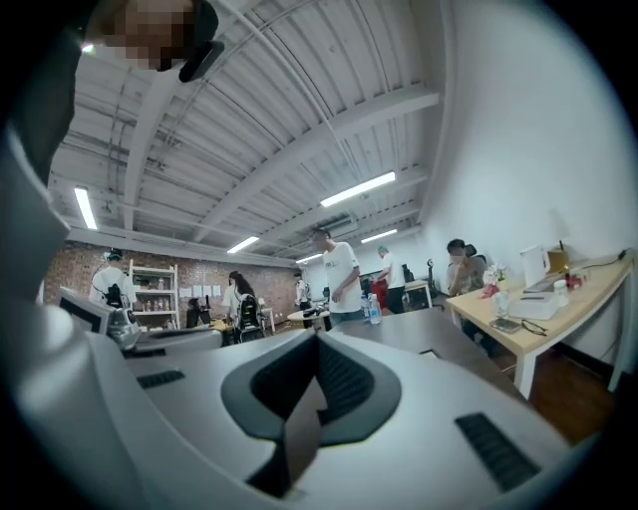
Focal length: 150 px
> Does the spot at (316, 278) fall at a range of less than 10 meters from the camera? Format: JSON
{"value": true}
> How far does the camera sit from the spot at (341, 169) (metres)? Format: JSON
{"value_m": 2.52}
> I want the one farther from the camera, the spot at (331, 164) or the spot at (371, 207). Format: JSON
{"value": "spot at (371, 207)"}
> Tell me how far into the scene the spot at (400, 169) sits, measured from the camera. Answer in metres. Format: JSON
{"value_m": 2.71}
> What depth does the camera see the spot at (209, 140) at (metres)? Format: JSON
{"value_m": 1.41}
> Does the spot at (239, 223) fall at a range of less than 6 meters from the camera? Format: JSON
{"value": true}
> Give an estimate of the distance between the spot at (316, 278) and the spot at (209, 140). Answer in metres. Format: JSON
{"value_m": 4.52}
